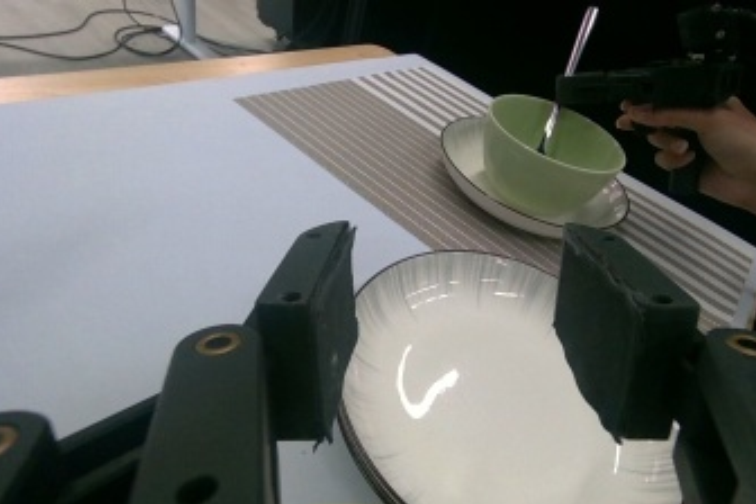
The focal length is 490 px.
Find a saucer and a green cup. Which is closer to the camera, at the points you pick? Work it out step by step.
Saucer: at (601, 212), depth ≈ 43.1 cm
Green cup: at (545, 183), depth ≈ 37.9 cm
Comparison: 37.9 < 43.1
Closer: green cup
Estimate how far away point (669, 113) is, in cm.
38.4
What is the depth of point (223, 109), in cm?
43.0
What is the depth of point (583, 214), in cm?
42.7
